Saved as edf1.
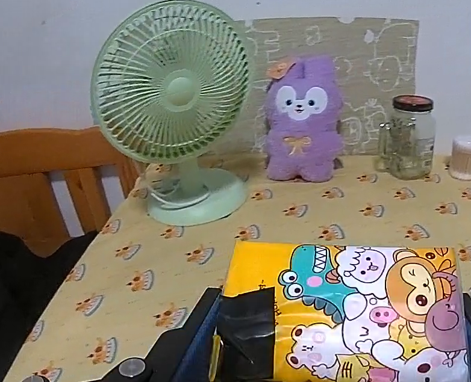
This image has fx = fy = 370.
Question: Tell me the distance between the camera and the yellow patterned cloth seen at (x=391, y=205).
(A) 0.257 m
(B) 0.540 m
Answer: B

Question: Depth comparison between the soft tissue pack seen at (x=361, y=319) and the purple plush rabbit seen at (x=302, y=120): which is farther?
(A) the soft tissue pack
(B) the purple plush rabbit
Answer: B

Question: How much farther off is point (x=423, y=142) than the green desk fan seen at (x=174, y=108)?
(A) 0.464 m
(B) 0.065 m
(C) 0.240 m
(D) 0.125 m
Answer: D

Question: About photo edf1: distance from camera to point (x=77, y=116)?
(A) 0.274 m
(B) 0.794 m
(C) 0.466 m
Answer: B

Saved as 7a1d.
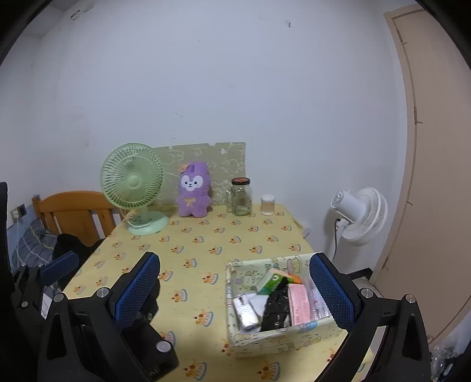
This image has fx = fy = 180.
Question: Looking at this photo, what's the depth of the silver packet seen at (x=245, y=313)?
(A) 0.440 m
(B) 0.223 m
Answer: B

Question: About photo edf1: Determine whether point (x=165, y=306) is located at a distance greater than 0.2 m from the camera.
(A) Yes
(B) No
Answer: A

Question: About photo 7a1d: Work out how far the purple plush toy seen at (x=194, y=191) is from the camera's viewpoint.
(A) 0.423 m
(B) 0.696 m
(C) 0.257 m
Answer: B

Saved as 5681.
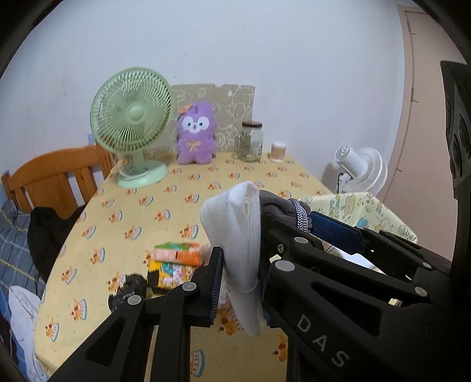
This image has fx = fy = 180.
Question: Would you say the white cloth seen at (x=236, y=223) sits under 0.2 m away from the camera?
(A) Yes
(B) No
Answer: A

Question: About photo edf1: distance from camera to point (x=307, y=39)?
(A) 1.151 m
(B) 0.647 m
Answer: B

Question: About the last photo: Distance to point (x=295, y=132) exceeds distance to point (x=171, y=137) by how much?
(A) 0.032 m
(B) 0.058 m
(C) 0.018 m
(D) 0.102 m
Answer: D

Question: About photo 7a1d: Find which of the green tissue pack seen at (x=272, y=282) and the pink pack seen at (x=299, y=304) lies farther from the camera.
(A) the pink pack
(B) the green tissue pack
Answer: B

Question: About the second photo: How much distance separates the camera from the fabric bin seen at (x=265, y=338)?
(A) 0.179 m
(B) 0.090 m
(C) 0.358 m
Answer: A

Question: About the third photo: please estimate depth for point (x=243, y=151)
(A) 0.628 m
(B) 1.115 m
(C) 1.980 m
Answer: A

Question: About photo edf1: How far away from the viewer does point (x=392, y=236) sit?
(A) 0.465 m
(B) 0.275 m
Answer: A

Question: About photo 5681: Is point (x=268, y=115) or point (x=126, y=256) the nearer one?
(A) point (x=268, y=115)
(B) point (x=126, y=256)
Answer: B

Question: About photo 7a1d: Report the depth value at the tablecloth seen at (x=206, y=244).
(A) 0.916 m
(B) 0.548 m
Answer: B

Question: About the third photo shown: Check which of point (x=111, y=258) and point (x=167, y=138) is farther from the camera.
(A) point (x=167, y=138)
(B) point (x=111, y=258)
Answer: A

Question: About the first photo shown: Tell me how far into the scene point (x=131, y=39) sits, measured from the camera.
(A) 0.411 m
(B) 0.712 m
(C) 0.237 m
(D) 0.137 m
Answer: A

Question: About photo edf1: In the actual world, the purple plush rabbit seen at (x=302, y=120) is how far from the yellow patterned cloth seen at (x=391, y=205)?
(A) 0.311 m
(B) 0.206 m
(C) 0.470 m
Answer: B

